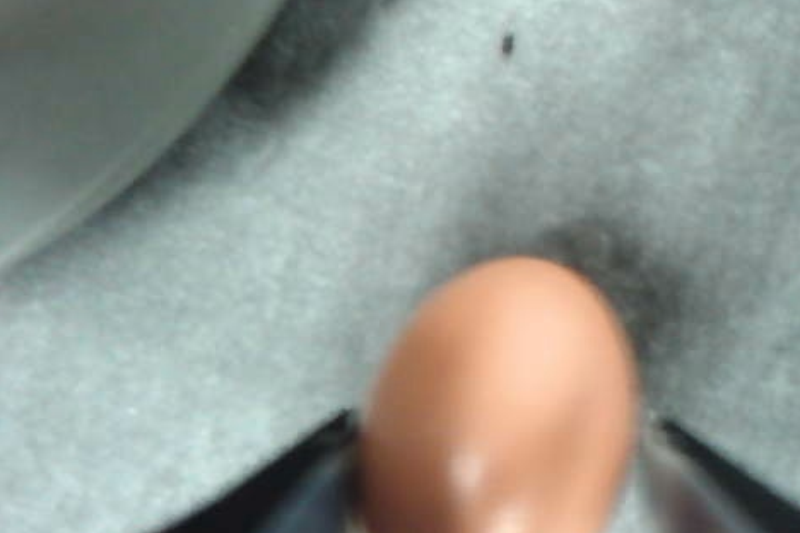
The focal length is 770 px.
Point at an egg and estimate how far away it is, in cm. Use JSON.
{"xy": [498, 436], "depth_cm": 10.5}
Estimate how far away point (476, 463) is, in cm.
10.4
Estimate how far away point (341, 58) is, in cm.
14.8
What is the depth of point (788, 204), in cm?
14.2
